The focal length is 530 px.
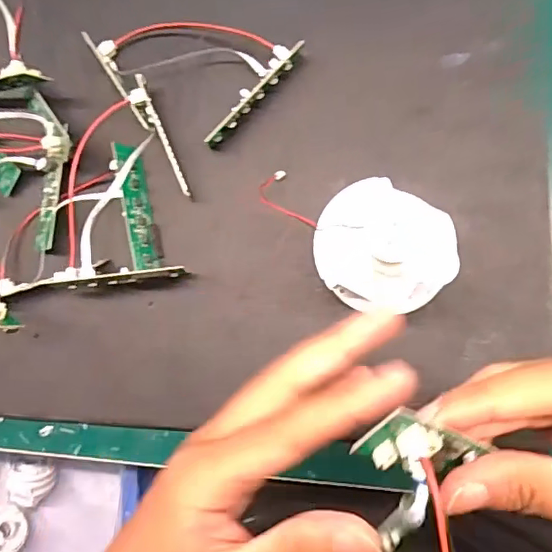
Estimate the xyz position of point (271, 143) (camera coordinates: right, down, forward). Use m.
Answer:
(-0.003, -0.083, 0.328)

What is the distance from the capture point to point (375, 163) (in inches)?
12.53

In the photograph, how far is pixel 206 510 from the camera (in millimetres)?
190

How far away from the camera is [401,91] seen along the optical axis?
1.046 ft

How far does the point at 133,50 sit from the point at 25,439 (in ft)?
0.89

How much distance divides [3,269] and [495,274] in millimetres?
309

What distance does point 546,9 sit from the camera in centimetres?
30.7

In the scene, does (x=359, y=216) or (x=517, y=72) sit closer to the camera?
(x=359, y=216)

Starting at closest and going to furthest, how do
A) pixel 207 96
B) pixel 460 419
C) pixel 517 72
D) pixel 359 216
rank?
pixel 460 419 < pixel 359 216 < pixel 517 72 < pixel 207 96

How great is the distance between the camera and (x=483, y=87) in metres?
0.31

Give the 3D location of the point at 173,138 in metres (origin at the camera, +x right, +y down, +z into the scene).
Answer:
(-0.065, -0.088, 0.336)

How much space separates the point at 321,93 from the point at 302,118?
0.02 meters

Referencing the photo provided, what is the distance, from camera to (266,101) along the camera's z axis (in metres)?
0.33

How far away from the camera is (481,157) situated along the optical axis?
12.07 inches

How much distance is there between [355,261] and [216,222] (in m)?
0.10

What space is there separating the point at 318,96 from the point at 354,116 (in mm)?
26

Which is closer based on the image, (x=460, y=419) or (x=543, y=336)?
(x=460, y=419)

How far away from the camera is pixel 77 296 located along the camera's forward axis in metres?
0.34

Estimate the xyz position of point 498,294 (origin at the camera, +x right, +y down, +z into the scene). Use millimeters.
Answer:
(126, 11, 299)

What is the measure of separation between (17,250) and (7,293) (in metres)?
0.04

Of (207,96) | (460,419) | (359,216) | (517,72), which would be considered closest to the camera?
(460,419)

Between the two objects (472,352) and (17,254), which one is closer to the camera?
(472,352)

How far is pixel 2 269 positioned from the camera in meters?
0.35
